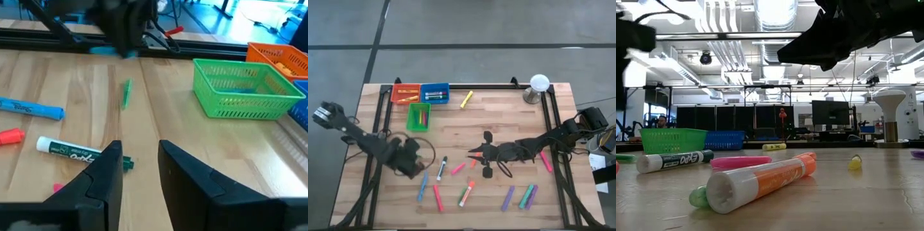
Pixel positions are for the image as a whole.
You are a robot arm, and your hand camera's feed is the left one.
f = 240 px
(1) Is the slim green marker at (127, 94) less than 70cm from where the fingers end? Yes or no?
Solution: yes
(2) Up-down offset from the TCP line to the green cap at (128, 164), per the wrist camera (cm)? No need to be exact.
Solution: 10cm down
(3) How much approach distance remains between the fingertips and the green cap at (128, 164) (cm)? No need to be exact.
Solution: ~14cm
